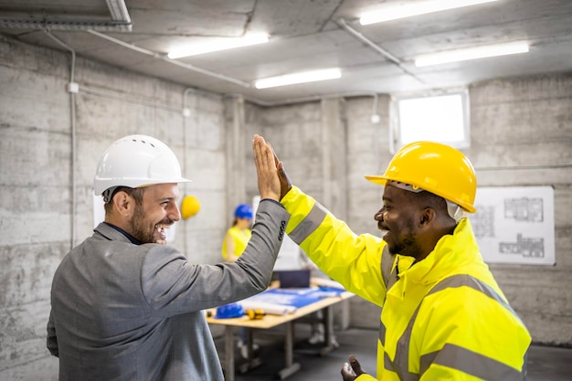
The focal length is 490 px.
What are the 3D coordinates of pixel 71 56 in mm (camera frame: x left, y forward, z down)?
(2438, 5566, -1528)

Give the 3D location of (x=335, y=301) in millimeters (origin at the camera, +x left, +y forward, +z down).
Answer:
(-613, 6023, 1361)

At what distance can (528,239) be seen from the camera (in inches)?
279

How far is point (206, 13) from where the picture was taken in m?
4.34

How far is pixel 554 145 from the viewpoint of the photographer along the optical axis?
23.0 ft

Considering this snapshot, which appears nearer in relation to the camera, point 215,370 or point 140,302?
point 140,302

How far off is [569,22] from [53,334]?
5124 mm

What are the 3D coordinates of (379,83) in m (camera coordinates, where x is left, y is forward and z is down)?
(-1.42, 7.42, -1.62)

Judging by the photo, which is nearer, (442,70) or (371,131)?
(442,70)

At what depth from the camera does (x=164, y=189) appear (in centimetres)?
198

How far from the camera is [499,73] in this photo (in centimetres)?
689

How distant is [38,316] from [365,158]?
535cm

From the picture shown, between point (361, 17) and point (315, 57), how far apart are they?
1391mm

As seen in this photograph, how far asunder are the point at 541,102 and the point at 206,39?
4946 millimetres

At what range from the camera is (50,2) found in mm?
3977

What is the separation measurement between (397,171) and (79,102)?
481cm

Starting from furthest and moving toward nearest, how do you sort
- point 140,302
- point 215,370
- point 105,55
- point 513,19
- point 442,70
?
point 442,70 > point 105,55 > point 513,19 > point 215,370 > point 140,302

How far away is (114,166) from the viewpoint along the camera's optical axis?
1.95m

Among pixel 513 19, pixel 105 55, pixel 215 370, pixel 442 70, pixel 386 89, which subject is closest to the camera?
pixel 215 370

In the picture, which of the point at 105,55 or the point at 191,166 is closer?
the point at 105,55

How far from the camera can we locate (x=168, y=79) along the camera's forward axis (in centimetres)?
690

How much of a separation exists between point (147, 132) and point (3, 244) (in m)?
2.42

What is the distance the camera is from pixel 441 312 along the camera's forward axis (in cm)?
160
